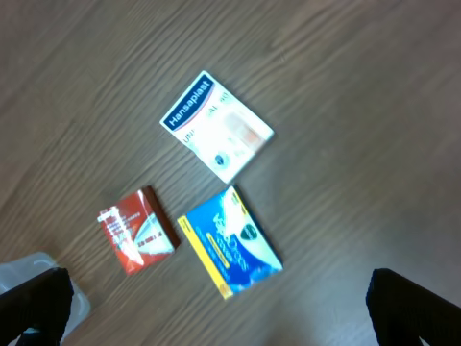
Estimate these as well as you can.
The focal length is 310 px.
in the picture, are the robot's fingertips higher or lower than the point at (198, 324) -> higher
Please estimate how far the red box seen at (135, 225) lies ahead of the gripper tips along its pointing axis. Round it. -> 10 inches
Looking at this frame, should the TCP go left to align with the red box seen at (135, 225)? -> yes
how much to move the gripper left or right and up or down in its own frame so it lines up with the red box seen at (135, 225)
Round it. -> left 4 inches, down 6 inches
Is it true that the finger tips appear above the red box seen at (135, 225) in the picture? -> no
